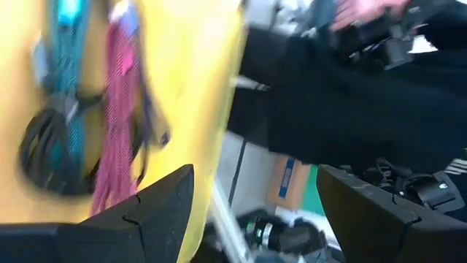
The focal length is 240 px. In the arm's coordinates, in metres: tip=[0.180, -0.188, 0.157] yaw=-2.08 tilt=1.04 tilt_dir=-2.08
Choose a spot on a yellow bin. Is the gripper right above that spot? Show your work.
Yellow bin: pixel (192, 29)
Spot straight below the gripper: (91, 128)
Gap right in the picture ≈ 0.138 m
Gap up in the picture ≈ 0.076 m
Picture right, in the arm's axes = (cos(yaw), sin(yaw)) = (cos(-2.08), sin(-2.08)) = (-0.487, -0.873)
Picture up, in the arm's axes = (-sin(yaw), cos(yaw)) = (0.873, -0.487)
Move = gap right × picture right + gap up × picture up = 0.138 × (-0.487, -0.873) + 0.076 × (0.873, -0.487) = (-0.001, -0.157) m
New position = tip + move = (0.180, -0.188) + (-0.001, -0.157) = (0.179, -0.345) m
Distance to move = √((-0.001)² + (-0.157)²) = 0.157 m
Lined up (within 0.02 m)? 0.157 ≥ 0.02, so no
